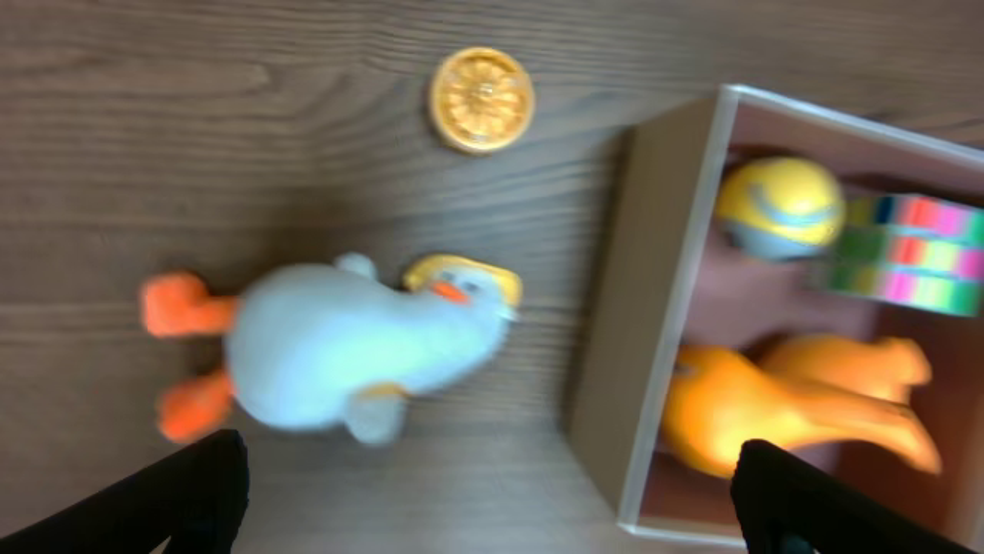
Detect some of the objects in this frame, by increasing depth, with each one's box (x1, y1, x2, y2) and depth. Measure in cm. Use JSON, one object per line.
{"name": "white plush duck", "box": [143, 254, 521, 445], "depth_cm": 20.6}
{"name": "cardboard box", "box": [570, 86, 984, 548], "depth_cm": 21.4}
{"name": "round gold object", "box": [430, 48, 535, 154], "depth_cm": 25.2}
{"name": "orange plush toy", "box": [663, 335, 941, 477], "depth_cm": 25.7}
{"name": "colorful puzzle cube", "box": [821, 194, 984, 315], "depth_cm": 25.9}

